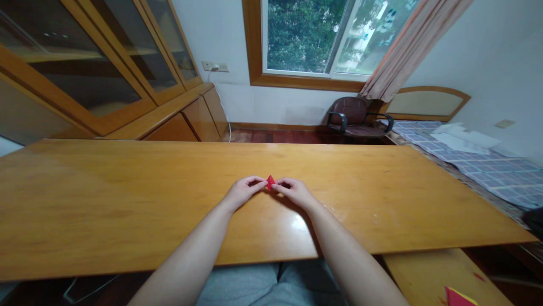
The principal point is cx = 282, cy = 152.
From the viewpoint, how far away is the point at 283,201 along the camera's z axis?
39.7cm

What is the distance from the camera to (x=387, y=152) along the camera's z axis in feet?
2.110

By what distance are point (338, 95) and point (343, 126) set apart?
70.6 cm

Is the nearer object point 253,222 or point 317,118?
point 253,222

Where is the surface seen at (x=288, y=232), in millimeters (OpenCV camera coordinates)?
(14, 263, 330)

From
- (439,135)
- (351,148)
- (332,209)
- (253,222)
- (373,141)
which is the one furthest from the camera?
(373,141)

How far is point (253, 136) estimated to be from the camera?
1.822 meters

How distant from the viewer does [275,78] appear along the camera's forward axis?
143.6cm

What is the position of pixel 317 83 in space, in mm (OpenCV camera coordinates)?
(403, -1046, 1503)

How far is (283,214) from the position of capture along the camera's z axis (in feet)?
1.194

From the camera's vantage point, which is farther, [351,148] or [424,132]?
[424,132]

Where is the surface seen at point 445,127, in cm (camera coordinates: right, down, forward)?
(189.7, -39.5, 153.7)

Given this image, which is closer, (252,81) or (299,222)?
(299,222)

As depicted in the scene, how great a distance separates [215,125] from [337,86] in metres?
1.523

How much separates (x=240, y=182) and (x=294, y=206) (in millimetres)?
182

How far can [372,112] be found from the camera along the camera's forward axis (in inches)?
64.01

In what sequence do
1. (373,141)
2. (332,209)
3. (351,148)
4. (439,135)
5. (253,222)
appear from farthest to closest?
(373,141) → (439,135) → (351,148) → (332,209) → (253,222)

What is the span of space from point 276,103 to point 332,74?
2.374ft

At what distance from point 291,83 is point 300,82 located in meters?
0.103

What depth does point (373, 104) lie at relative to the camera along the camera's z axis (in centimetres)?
158.7

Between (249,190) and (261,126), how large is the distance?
170.4 cm

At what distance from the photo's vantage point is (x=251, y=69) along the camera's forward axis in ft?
4.384

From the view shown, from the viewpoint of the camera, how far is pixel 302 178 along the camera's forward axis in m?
0.473
